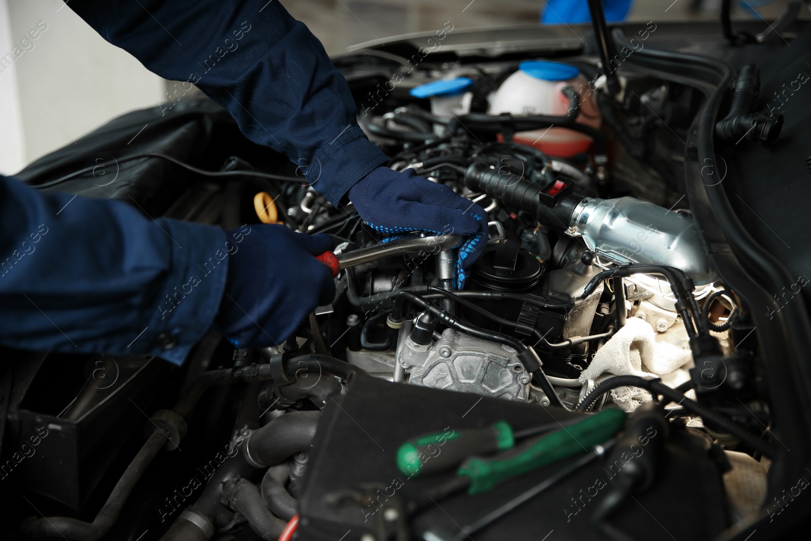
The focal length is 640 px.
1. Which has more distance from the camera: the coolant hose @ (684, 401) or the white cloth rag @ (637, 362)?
white cloth rag
